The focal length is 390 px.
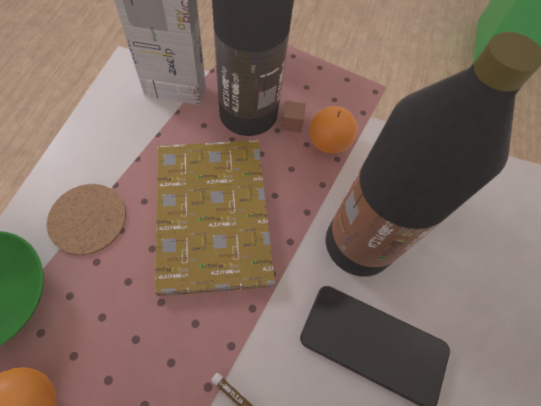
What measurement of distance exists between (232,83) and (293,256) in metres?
0.227

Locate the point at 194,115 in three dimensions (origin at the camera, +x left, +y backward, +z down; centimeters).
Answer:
(11.3, -57.3, -13.1)

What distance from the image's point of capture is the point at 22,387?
34.7cm

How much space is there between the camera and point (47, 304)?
43.8 cm

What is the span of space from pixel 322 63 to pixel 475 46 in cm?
166.9

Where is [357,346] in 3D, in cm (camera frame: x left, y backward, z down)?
(-9.6, -44.0, 16.0)

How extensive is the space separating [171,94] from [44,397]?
41.1 cm

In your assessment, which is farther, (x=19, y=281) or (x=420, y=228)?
(x=19, y=281)

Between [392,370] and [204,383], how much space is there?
20.6 centimetres

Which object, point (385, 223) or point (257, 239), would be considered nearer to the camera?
point (385, 223)

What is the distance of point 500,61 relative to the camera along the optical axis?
221 millimetres

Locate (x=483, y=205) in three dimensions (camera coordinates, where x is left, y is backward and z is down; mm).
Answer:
(-287, -543, 3)

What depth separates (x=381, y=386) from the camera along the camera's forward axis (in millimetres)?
428

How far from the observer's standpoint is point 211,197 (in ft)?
1.635

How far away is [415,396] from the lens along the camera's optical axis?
42.3cm

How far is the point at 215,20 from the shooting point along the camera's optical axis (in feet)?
1.371

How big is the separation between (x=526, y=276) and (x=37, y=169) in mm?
652

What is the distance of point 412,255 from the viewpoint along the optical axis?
0.503 meters

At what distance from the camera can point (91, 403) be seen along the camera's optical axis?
0.399m

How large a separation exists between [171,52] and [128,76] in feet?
0.456
